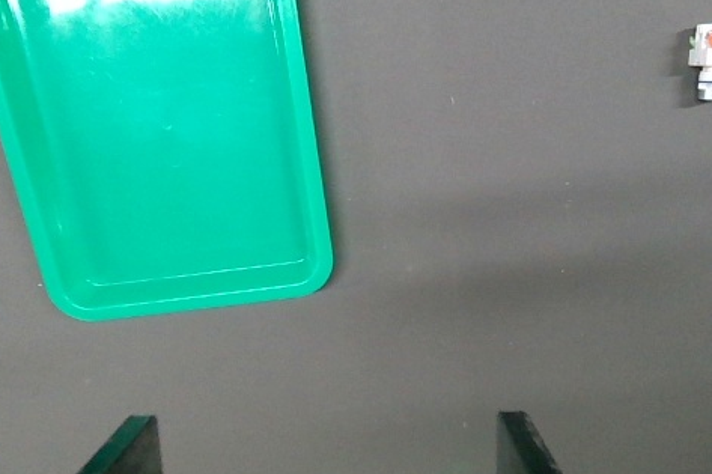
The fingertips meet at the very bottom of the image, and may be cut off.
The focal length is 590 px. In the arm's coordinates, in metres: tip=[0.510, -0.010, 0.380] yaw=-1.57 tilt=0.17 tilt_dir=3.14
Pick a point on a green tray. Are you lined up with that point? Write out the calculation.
Green tray: pixel (146, 106)
Where the gripper would land: (355, 195)
Error right in the image ≈ -0.180 m
Error up in the image ≈ 0.085 m
Image right, in the arm's axes = (cos(yaw), sin(yaw)) = (cos(-1.57), sin(-1.57)) = (0.001, -1.000)
Image up, in the arm's axes = (-sin(yaw), cos(yaw)) = (1.000, 0.001)
Move = error right * image right + error up * image up = -0.180 * (0.001, -1.000) + 0.085 * (1.000, 0.001) = (0.085, 0.180) m
Goal = tip + move = (0.510, -0.010) + (0.085, 0.180) = (0.595, 0.170) m
Distance to move = sqrt(0.085^2 + 0.180^2) = 0.199 m
Lined up (within 0.02 m)? 0.199 >= 0.02, so no
